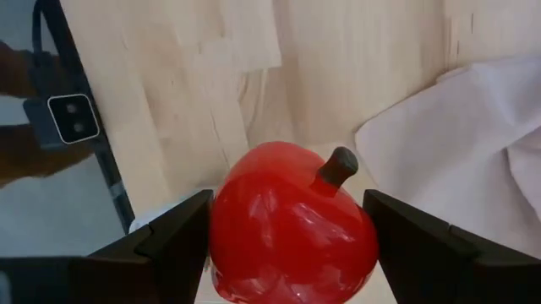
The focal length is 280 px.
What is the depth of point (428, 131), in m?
0.245
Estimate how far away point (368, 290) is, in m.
0.309
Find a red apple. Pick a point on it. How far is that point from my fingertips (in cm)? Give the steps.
Where the fingertips would meet: at (295, 200), depth ~ 10.9 cm
Red apple: at (291, 224), depth ~ 7.4 cm
Forward = object depth - fingertip depth = 7.4 - 10.9 = -3.5 cm
Right of the fingertips ~ -0.5 cm
Down from the fingertips ~ 0.0 cm
Total distance = sqrt(forward**2 + right**2 + down**2) = sqrt((-3.5)**2 + (-0.5)**2 + 0.0**2) = 3.5 cm
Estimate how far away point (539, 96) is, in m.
0.199
